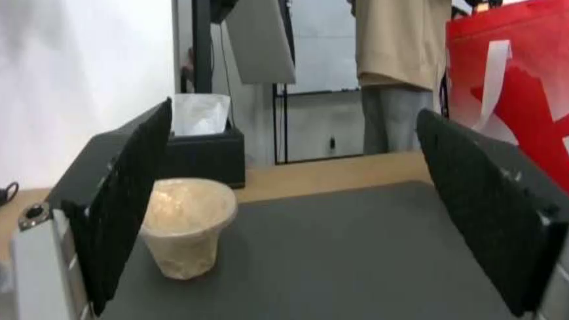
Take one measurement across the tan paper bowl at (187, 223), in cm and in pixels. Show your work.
Actual size ~ 14.7 cm
Opposite edges: (171, 277), (201, 180)
Apparent size = sqrt((201 - 171)**2 + (277 - 180)**2) = 102 px
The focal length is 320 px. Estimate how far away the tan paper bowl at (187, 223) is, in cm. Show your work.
Depth = focal length * actual size / apparent size = 320 * 14.7 / 102 = 46.1 cm
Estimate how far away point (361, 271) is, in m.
0.426
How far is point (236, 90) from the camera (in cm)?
308.0
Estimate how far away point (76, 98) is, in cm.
80.5
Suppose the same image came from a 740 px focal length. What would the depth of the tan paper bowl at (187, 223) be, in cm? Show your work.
Depth = focal length * actual size / apparent size = 740 * 14.7 / 102 = 106.6 cm
